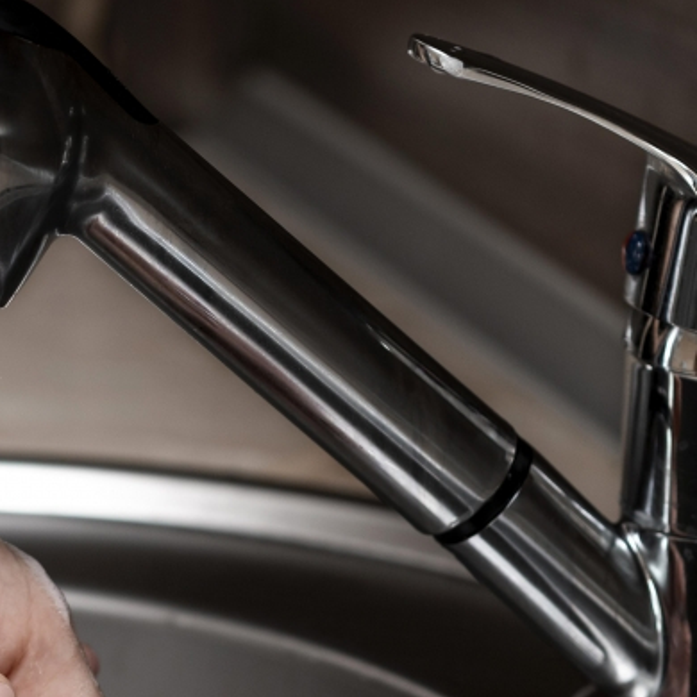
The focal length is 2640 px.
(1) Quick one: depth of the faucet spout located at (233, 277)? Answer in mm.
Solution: In camera coordinates, the faucet spout located at (233, 277) has a depth of 608 mm.
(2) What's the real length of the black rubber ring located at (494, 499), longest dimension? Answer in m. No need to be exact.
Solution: At its longest, the black rubber ring located at (494, 499) measures roughly 0.03 m.
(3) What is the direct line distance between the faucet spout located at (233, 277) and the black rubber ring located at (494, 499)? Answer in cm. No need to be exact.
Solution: The distance from the faucet spout located at (233, 277) to the black rubber ring located at (494, 499) is 9 cm.
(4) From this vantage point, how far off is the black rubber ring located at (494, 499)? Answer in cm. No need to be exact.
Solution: Seen from the camera, the black rubber ring located at (494, 499) lies at a depth of 65 cm.
